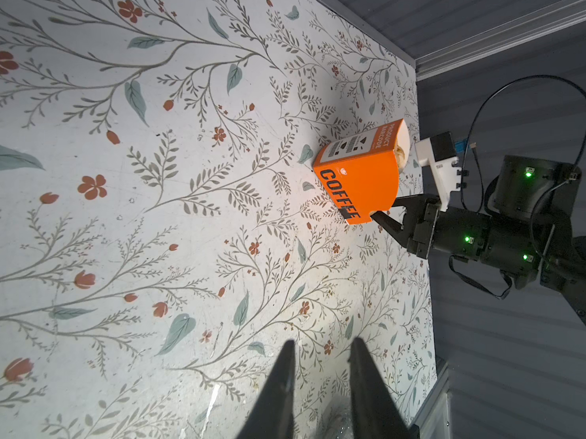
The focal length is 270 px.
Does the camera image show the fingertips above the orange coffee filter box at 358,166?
no
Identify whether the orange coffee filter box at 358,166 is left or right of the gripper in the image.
right
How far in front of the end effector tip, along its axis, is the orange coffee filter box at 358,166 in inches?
9.3 in
